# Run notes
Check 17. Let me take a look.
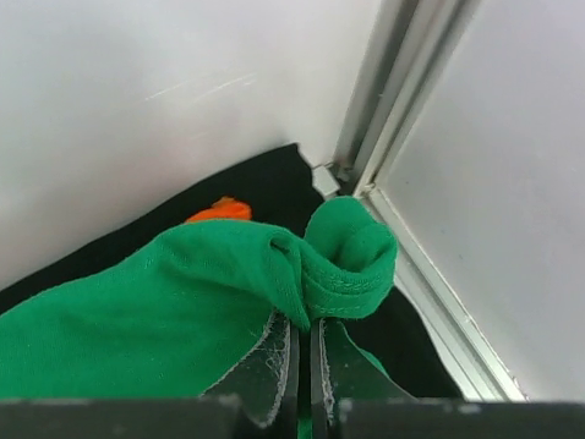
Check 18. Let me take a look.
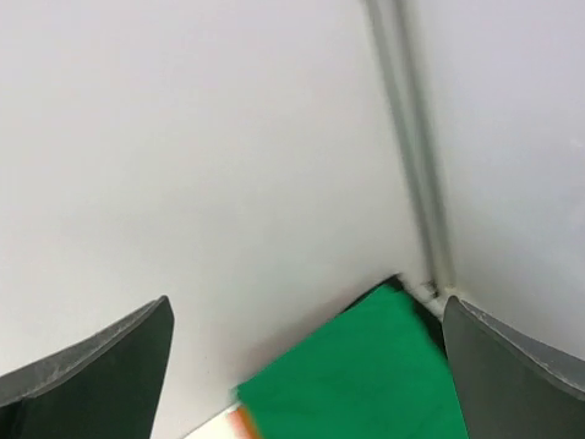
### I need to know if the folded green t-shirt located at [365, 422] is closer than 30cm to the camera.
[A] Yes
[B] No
B

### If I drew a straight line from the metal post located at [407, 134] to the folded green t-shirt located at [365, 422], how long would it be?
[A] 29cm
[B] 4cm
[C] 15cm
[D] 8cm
A

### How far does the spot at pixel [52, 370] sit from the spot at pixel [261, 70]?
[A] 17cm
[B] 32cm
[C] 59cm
B

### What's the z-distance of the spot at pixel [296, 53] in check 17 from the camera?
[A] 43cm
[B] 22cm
B

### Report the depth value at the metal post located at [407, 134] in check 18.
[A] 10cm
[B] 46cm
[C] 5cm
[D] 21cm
B

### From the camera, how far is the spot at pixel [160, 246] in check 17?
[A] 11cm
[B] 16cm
B

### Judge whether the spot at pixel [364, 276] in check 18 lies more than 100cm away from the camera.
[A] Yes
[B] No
B

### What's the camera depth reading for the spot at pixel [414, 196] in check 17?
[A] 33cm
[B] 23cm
A

